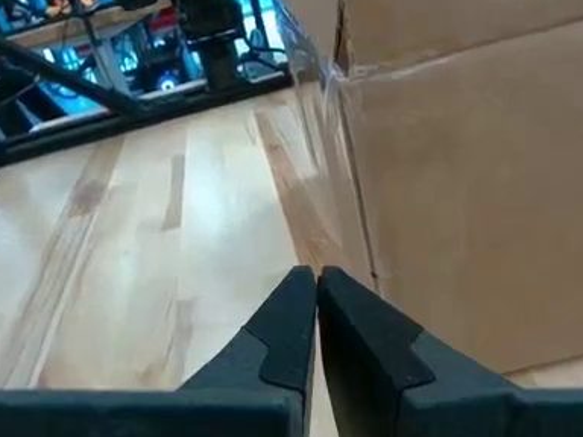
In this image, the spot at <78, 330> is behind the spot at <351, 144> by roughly 0.159 meters.
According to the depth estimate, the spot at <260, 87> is 0.641 meters from the camera.
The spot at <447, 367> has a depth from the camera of 0.064 meters.
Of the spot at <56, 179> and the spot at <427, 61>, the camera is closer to the spot at <427, 61>.
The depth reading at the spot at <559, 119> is 0.168 meters.
